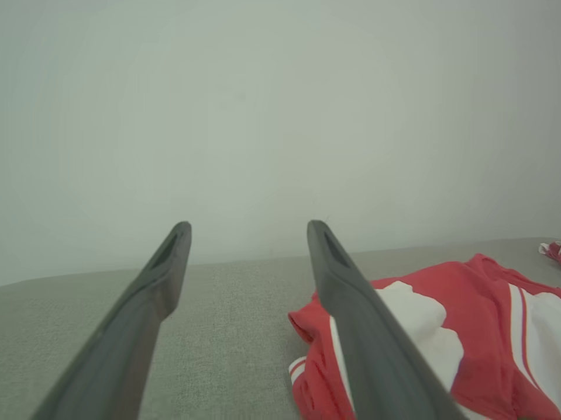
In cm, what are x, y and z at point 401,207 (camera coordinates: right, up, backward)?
(26.6, 0.6, -66.9)

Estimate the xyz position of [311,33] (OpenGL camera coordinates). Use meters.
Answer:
(0.054, 0.312, -0.519)

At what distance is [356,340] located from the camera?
74mm

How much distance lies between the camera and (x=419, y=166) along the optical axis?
64.8 centimetres

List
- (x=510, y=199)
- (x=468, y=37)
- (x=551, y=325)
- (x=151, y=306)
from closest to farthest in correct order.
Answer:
(x=151, y=306) < (x=551, y=325) < (x=468, y=37) < (x=510, y=199)

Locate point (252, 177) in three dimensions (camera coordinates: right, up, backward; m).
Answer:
(-0.057, 0.065, -0.566)

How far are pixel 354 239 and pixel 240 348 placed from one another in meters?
0.449

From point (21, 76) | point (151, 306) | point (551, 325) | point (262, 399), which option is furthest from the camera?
point (21, 76)

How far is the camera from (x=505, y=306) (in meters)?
0.294

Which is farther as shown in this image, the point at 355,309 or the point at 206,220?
the point at 206,220

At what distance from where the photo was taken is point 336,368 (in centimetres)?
19.9

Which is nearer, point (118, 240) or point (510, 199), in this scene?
point (118, 240)

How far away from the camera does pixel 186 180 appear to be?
0.536 meters

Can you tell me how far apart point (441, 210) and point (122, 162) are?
69.6cm

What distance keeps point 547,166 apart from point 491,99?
0.249m

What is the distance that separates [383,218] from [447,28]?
0.385 meters

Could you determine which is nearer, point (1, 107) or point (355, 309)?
point (355, 309)

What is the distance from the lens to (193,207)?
55.3cm

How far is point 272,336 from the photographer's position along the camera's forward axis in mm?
290

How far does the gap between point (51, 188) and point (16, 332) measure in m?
0.301

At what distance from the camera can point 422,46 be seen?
1.883 ft

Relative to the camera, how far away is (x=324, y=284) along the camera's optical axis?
0.091m

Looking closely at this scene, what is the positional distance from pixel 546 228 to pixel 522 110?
34.0 centimetres
